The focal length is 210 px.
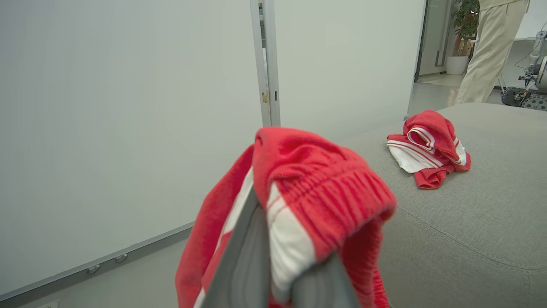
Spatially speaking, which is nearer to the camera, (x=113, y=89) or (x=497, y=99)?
(x=113, y=89)

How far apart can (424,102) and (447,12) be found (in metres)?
2.176

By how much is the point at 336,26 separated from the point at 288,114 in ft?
1.342

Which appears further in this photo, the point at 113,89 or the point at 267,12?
the point at 267,12

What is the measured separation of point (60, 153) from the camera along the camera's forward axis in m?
0.509

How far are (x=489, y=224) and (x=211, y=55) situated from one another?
2.448 ft

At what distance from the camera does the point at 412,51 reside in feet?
3.768

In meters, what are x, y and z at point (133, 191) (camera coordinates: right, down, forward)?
(-0.429, 0.138, 0.628)

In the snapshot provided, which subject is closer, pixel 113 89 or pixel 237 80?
pixel 113 89

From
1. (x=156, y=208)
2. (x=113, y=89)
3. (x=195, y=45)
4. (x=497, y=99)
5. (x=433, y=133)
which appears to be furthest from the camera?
(x=497, y=99)

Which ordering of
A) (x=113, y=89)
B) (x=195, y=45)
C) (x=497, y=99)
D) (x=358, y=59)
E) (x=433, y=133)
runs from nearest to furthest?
(x=433, y=133)
(x=113, y=89)
(x=195, y=45)
(x=358, y=59)
(x=497, y=99)

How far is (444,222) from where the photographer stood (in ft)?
1.158

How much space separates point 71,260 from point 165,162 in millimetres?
396

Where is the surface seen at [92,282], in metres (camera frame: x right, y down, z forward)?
(-0.579, 0.435, 0.631)

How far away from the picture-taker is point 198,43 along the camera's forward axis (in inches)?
23.87

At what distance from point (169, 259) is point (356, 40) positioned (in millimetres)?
1139

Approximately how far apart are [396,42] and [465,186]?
0.947 m

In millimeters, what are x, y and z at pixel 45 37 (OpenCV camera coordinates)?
(-512, -243, 434)

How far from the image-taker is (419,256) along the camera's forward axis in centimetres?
35.9

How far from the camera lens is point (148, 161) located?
62.7 centimetres

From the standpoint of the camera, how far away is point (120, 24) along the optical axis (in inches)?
19.66

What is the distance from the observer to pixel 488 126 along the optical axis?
0.645m

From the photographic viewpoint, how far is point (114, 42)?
0.505 meters
